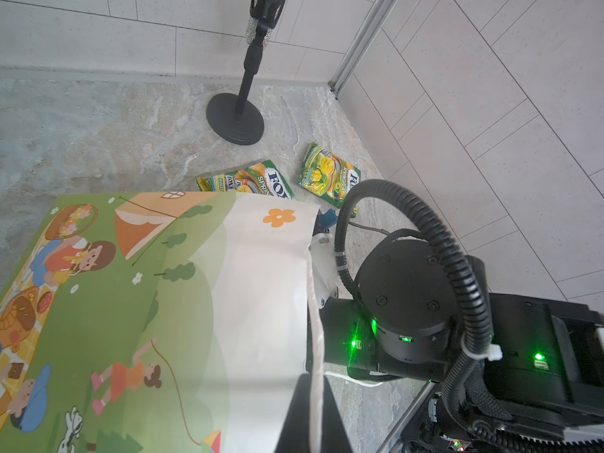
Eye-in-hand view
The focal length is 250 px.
What's the depth to pixel x=213, y=155? A rough figure will do. Tell me briefly.
The camera sees pixel x=213, y=155 at a depth of 461 millimetres.
At what distance from the camera does pixel x=326, y=74 appear? A rough figure will do. Tell me briefly.
The depth of pixel x=326, y=74 is 746 millimetres.
Which is closer: pixel x=523, y=264, pixel x=358, y=402? Use a full sentence.
For pixel x=523, y=264 versus pixel x=358, y=402, closer to the camera is pixel x=358, y=402.
Determine the distance from pixel x=523, y=264 to pixel x=32, y=357. A rough figure will do. Tell me briefly.
The estimated distance from pixel x=32, y=357 to pixel x=523, y=264 is 788 millimetres.
Distance to pixel x=477, y=196 exceeds distance to pixel x=32, y=357 by how much? A rough figure will do. Use a full sentence.
The depth of pixel x=477, y=196 minus the depth of pixel x=32, y=357 comes out to 400 millimetres.
From the camera, how far is pixel x=39, y=365? A rough figure will do. Use a full sentence.
From where the picture was taken, pixel x=39, y=365 is about 181 millimetres away.
